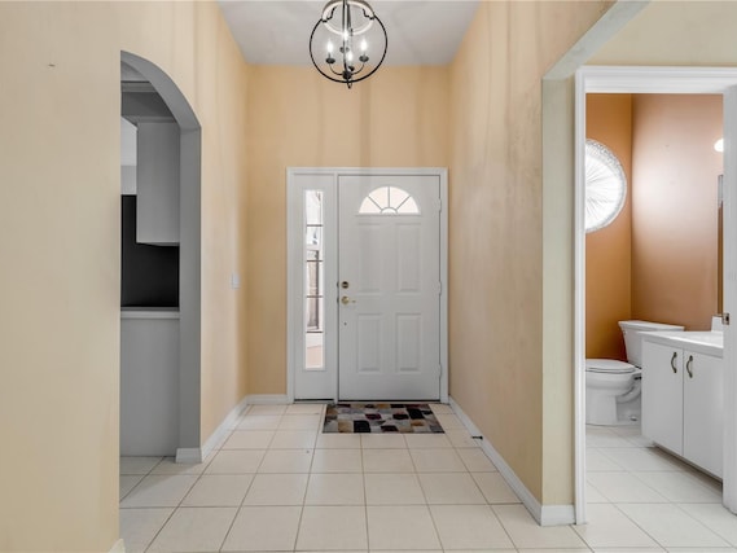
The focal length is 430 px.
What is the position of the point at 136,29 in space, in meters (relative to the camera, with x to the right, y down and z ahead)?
(-0.99, -1.06, 1.82)

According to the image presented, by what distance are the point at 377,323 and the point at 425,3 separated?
2.57 metres

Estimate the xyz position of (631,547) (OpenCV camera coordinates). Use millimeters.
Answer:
(1114, 1149, 1853)

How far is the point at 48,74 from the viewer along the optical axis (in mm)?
1272

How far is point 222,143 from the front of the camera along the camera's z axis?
3.15 metres

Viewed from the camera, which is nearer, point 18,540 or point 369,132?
point 18,540

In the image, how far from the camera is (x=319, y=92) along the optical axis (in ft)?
12.9

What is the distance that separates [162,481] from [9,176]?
194 cm

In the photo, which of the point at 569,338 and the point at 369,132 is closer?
the point at 569,338

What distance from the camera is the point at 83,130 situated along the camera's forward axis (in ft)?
4.76

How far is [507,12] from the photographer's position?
8.23 ft

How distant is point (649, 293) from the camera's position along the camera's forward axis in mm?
3670

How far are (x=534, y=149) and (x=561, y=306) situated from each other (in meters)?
0.77

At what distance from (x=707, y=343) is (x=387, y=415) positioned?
88.1 inches

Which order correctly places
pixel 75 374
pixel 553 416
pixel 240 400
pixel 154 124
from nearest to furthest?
1. pixel 75 374
2. pixel 553 416
3. pixel 154 124
4. pixel 240 400

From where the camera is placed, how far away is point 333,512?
2.11 m

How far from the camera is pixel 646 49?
2.12m

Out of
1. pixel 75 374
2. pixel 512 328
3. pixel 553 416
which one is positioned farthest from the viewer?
pixel 512 328

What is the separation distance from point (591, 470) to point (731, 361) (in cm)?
98

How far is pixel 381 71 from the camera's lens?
3.96 meters

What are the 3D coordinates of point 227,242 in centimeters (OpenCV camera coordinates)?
(-109, -26, 329)

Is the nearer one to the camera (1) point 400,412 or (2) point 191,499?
(2) point 191,499

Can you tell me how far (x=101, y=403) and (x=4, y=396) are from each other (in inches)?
19.5
